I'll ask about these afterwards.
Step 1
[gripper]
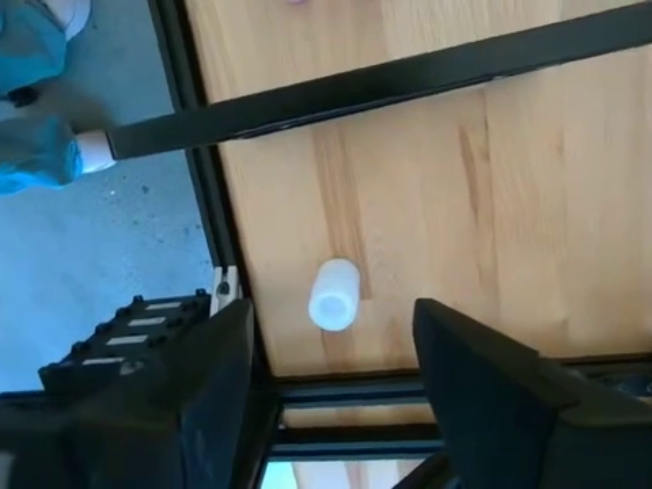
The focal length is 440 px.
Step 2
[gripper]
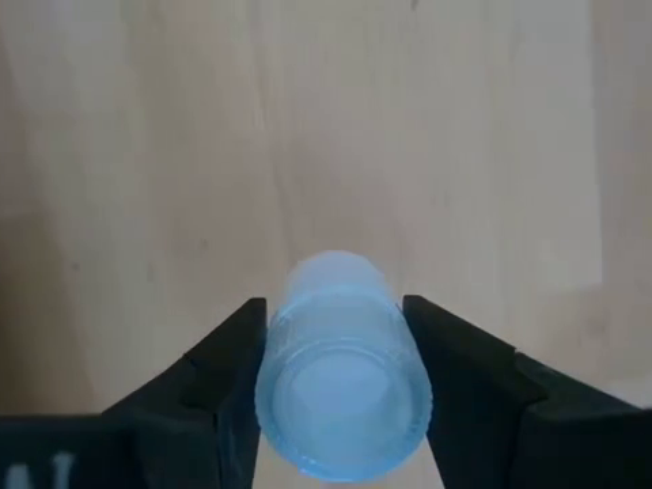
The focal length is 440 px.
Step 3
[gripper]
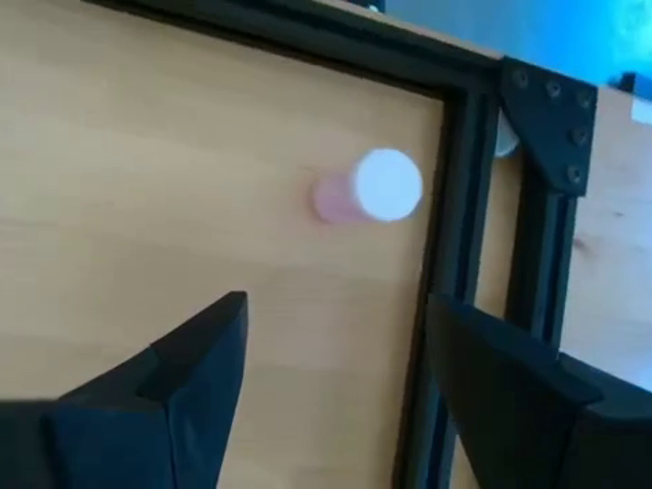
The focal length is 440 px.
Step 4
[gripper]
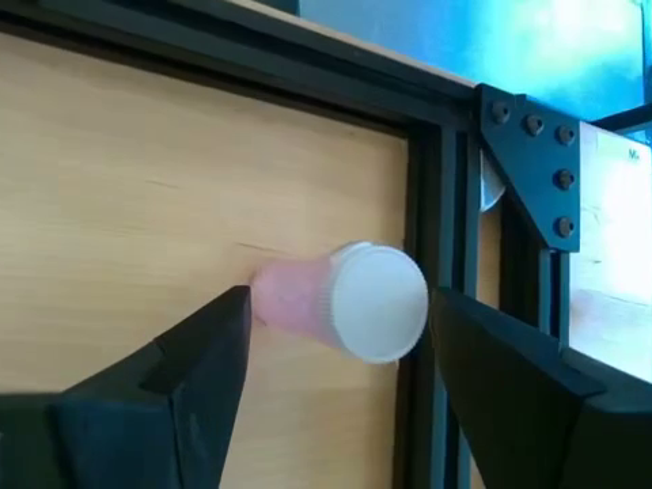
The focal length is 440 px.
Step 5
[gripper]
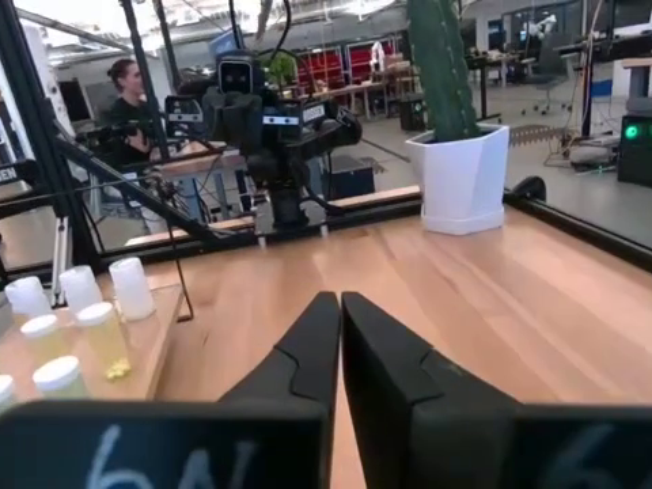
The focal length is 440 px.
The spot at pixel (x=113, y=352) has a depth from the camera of 35.2 centimeters.
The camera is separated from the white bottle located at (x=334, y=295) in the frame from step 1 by 29.3 centimeters.
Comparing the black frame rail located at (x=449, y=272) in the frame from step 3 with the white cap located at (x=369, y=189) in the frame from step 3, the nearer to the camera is the white cap.
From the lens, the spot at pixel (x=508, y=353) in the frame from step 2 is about 7.7 centimeters away.
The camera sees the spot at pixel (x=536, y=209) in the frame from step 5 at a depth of 67.9 centimeters.
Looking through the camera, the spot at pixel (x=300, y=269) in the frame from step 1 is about 35.4 centimeters away.
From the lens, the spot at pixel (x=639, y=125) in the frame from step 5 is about 325.2 centimeters away.
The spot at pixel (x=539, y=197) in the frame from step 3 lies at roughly 25.0 centimeters from the camera.
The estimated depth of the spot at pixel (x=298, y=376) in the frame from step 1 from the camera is 38.5 centimeters.
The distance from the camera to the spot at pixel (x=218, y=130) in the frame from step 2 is 17.7 centimeters.
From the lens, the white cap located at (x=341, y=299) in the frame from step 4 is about 9.8 centimeters away.
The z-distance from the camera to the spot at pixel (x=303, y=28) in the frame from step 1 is 25.5 centimeters.
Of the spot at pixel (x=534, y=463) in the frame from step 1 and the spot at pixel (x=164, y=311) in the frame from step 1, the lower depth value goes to the spot at pixel (x=534, y=463) in the frame from step 1.
